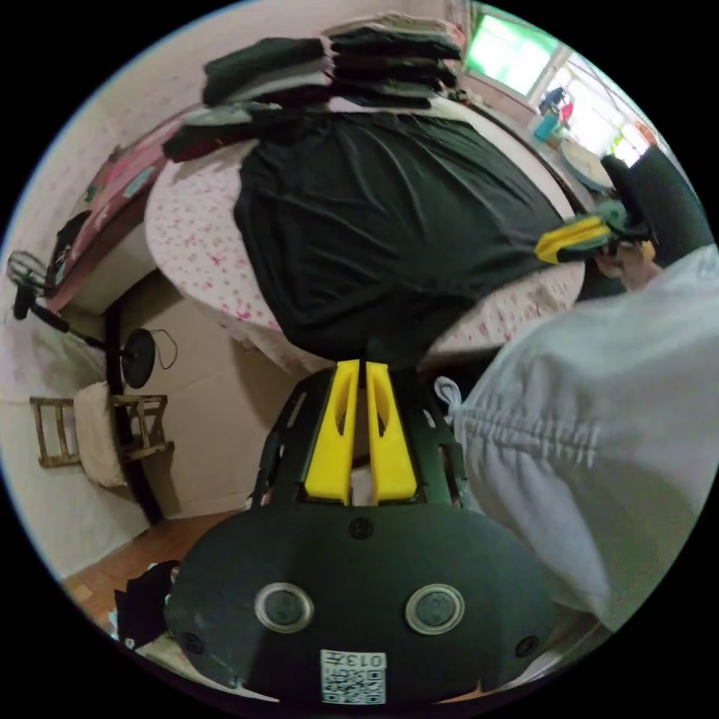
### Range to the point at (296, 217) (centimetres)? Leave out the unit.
24.3

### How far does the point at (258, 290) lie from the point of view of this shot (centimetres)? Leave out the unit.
22.9

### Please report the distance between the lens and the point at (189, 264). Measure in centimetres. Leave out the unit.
22.8

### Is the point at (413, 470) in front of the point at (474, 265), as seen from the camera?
Yes

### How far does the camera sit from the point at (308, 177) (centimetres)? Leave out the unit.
25.7

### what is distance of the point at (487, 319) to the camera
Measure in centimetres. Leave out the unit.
24.6

